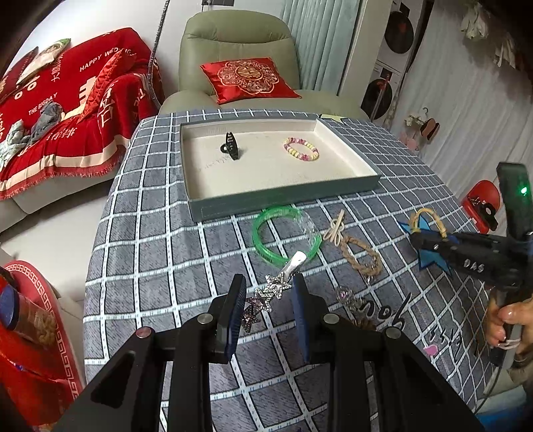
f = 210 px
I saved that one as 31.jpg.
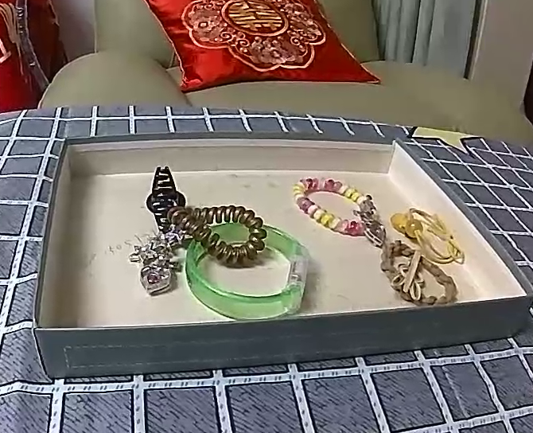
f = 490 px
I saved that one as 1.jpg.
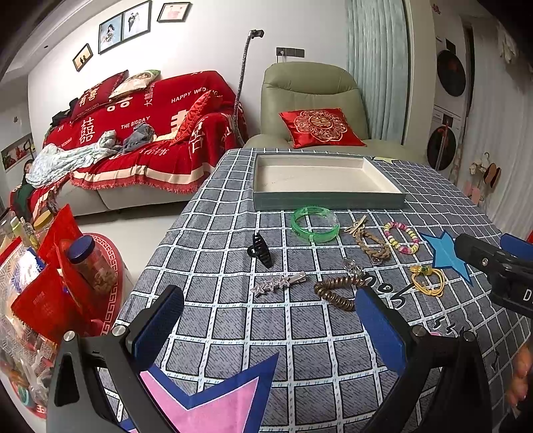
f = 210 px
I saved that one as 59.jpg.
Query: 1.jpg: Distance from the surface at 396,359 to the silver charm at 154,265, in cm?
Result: roughly 15.2 centimeters
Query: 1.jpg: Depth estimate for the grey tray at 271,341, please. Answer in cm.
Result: roughly 23.4 centimeters
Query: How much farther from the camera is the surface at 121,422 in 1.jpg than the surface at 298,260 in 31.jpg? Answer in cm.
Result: 6.1 centimeters
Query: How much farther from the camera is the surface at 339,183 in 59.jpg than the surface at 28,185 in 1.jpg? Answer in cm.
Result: 6.8 centimeters
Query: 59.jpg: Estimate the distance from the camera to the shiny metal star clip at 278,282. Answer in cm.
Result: roughly 22.8 centimeters
